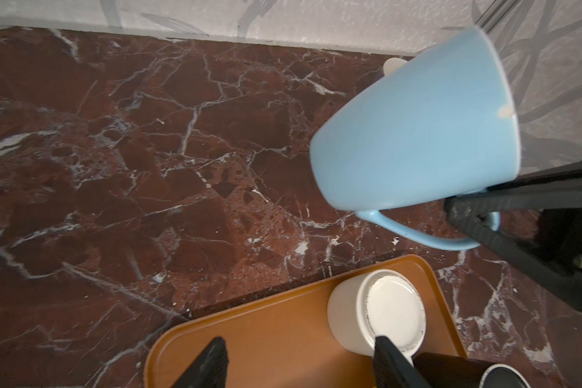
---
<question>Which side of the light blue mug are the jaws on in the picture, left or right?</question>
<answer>left</answer>
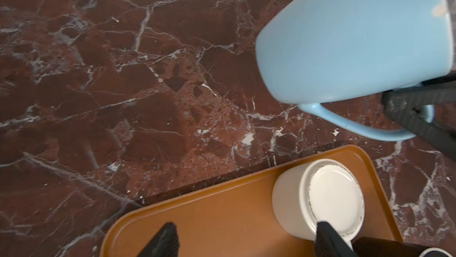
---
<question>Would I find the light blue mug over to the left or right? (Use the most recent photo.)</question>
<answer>right</answer>
